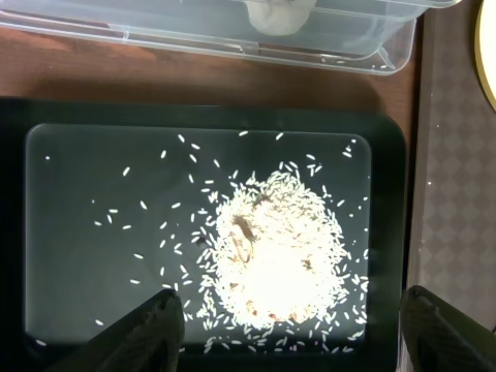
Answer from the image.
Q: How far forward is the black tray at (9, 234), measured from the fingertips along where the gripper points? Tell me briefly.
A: 11.6 centimetres along the approach axis.
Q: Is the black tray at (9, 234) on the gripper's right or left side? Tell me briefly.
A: Going by the photo, left.
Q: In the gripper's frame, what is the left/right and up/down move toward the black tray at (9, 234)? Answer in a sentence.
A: The gripper should go 18.8 centimetres to the left and 5.5 centimetres down.
